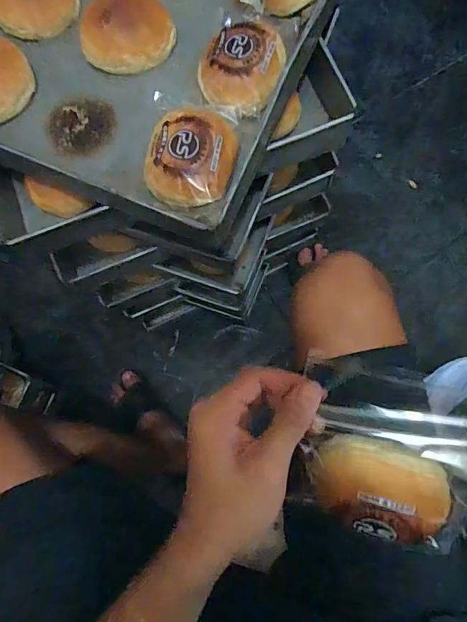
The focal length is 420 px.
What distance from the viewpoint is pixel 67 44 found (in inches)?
18.96

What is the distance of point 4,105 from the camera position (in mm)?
463

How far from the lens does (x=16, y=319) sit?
93.3cm

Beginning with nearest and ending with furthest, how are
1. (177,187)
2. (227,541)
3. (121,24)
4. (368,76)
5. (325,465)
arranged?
(227,541)
(325,465)
(177,187)
(121,24)
(368,76)

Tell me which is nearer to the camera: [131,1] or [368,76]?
[131,1]

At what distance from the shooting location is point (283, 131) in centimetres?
49.0

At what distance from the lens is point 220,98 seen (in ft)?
1.443

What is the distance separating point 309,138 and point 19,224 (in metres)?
0.352

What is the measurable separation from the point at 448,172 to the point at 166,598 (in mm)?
1085

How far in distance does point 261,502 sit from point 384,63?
1.231 metres

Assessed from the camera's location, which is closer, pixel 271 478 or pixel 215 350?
pixel 271 478

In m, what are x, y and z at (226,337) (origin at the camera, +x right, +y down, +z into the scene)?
(-0.014, 0.063, 0.996)

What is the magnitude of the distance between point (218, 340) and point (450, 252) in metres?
0.584

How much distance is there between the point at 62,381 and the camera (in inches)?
36.90

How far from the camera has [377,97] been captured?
107.9 cm

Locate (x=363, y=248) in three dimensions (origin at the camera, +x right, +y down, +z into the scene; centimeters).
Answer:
(31.2, -14.8, 98.6)

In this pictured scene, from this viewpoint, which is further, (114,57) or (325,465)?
(114,57)

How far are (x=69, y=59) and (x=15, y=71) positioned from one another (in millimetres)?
60

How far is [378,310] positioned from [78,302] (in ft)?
2.432

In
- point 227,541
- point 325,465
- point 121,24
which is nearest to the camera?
point 227,541

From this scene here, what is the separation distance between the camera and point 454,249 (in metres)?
0.964

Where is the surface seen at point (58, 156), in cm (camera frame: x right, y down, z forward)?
(-18.4, -16.5, 45.2)

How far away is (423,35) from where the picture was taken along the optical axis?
1.147 m
